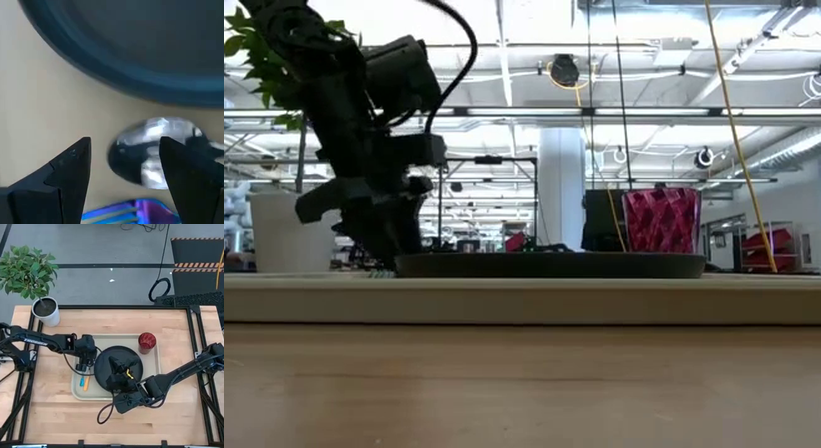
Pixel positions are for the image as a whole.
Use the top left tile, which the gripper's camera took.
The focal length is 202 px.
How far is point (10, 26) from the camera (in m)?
0.17
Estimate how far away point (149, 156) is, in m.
0.13
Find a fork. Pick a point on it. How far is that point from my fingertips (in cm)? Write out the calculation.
Where the fingertips would meet: pixel (126, 149), depth ~ 11.0 cm
Fork: pixel (134, 211), depth ~ 13.3 cm
Ahead = object depth - fingertip depth = 13.3 - 11.0 = 2.3 cm
Right of the fingertips ~ 0.8 cm
Down from the fingertips ~ 4.5 cm
Total distance = sqrt(ahead**2 + right**2 + down**2) = sqrt(2.3**2 + 0.8**2 + 4.5**2) = 5.1 cm
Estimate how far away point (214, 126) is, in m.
0.12
